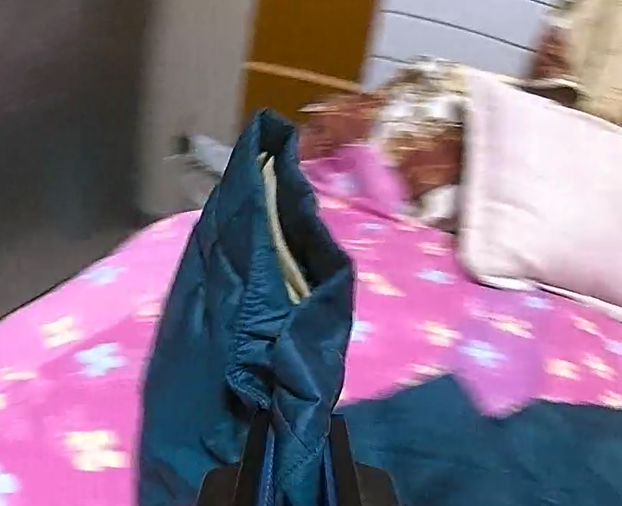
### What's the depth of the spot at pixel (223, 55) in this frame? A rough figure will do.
126 cm

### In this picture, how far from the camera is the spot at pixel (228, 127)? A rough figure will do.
134 cm

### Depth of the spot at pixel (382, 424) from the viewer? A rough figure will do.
34 cm

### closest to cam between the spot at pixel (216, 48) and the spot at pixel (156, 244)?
The spot at pixel (156, 244)

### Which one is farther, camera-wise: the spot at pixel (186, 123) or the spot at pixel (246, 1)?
The spot at pixel (186, 123)

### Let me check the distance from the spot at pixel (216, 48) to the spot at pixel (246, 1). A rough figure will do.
17 cm

